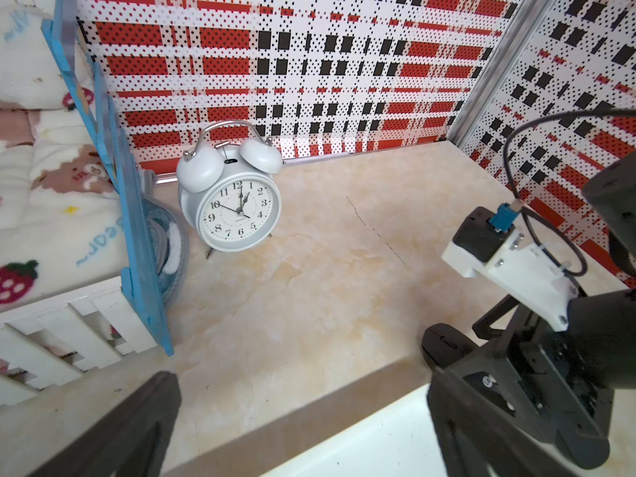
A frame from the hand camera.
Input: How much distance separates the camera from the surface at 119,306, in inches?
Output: 7.5 in
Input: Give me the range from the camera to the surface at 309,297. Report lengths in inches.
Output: 13.0 in
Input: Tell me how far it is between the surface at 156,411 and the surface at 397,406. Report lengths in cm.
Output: 23.5 cm
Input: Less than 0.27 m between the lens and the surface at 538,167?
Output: no
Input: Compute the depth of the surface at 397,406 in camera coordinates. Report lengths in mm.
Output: 258 mm
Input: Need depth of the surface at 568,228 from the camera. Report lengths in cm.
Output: 57.7 cm
